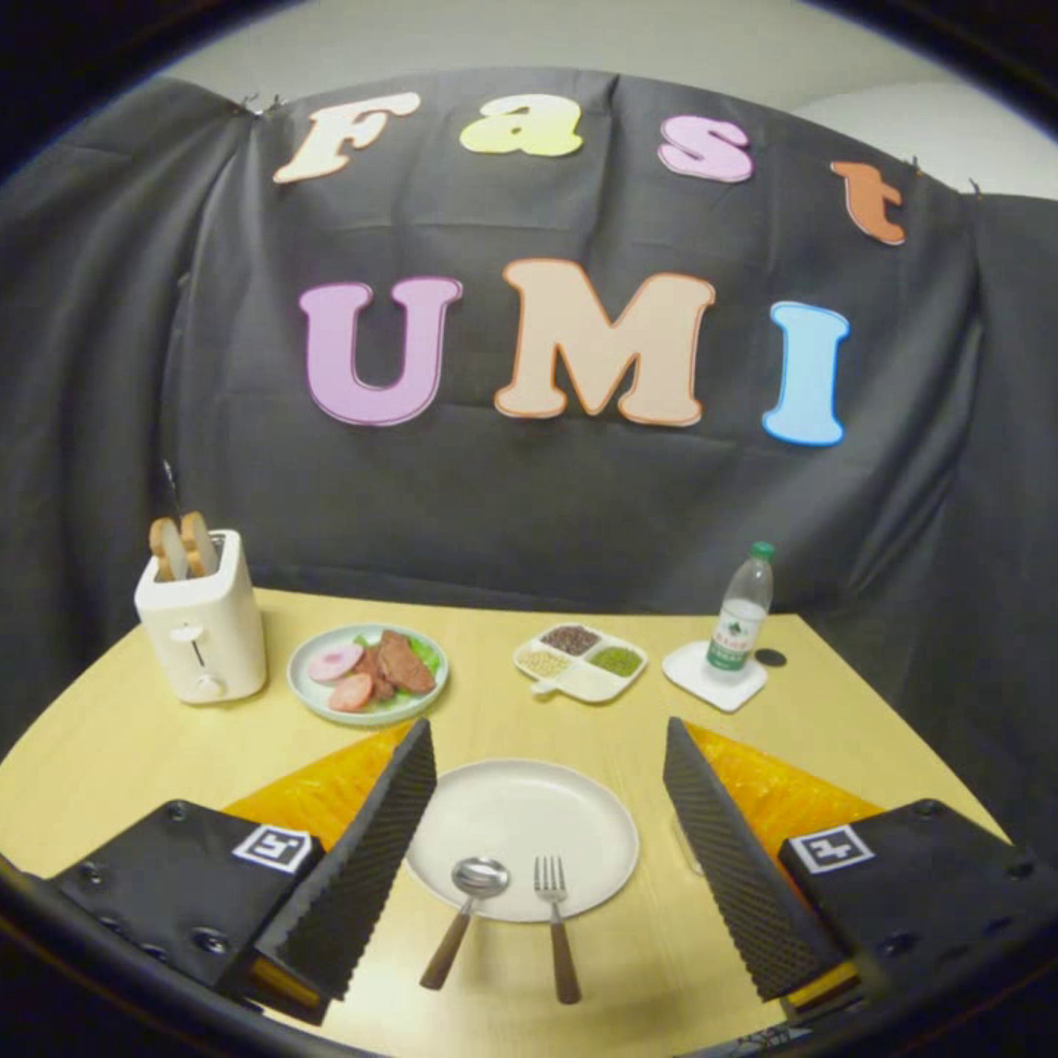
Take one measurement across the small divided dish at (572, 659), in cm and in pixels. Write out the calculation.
Real size ≈ 17.7 cm
Edges: (516, 649), (640, 673)
Size in the image = sqrt((640 - 516)^2 + (673 - 649)^2) = 126 px
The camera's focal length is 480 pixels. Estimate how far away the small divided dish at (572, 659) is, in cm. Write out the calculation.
Distance = focal length * real size / size in the image = 480 * 17.7 / 126 = 67.4 cm
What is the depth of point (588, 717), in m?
0.552
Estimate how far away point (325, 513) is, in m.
0.836
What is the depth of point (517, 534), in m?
0.883
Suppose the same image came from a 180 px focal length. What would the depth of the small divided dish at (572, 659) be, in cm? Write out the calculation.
Distance = focal length * real size / size in the image = 180 * 17.7 / 126 = 25.3 cm
